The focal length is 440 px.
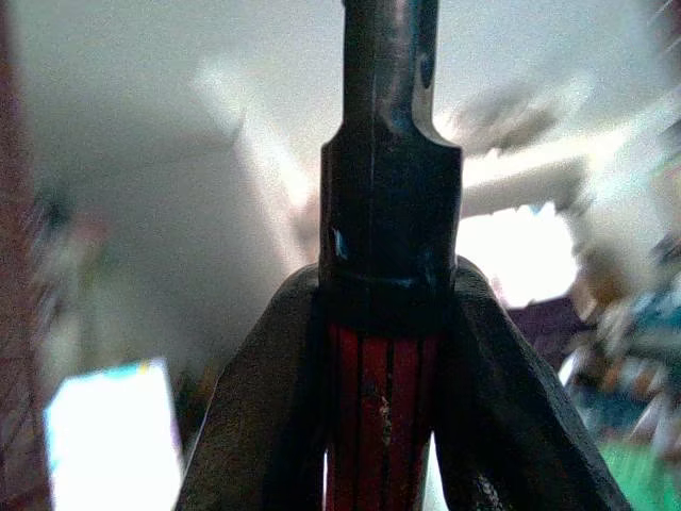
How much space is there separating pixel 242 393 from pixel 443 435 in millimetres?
32

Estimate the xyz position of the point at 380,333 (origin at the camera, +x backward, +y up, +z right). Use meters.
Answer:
(-0.067, -0.012, 0.006)

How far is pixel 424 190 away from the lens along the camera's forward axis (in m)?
0.062

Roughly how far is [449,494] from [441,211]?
4.2 centimetres

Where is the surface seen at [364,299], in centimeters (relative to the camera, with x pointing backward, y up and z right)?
(-6.7, -0.7, 0.3)

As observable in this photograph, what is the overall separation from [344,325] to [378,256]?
0.013 metres

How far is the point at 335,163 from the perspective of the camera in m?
0.066

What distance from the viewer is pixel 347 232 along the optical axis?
6.6 centimetres

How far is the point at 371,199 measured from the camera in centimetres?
6.3

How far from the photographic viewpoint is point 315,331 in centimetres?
7.0

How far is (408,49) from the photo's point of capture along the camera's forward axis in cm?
6.0

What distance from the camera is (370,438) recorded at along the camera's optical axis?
73mm

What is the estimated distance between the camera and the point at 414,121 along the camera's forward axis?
6.1 cm

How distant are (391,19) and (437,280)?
0.038m

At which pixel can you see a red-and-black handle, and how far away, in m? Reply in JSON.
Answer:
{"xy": [386, 319], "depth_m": 0.066}
